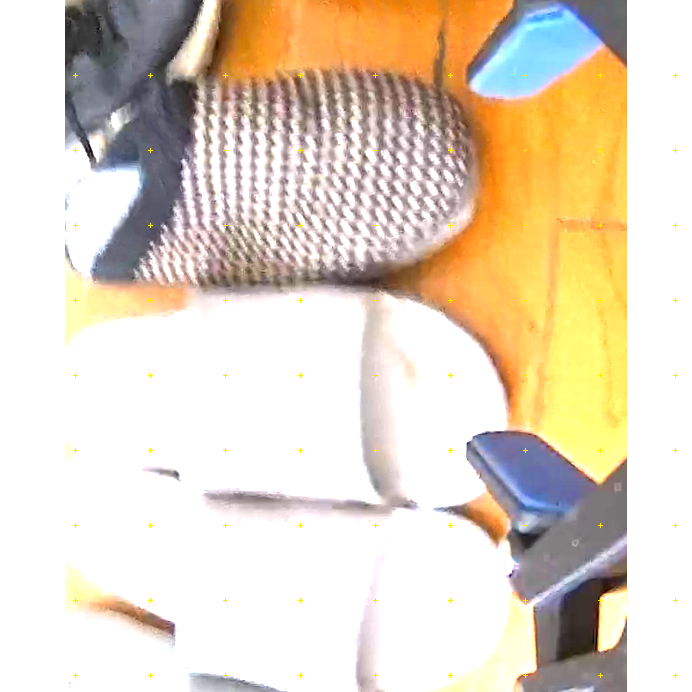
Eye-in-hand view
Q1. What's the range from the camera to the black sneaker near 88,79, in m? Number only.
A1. 0.308

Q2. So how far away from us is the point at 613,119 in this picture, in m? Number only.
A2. 0.278

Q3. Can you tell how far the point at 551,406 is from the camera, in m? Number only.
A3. 0.280

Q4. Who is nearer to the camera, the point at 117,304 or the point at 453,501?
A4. point at 453,501

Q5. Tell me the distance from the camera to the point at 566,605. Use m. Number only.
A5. 0.089

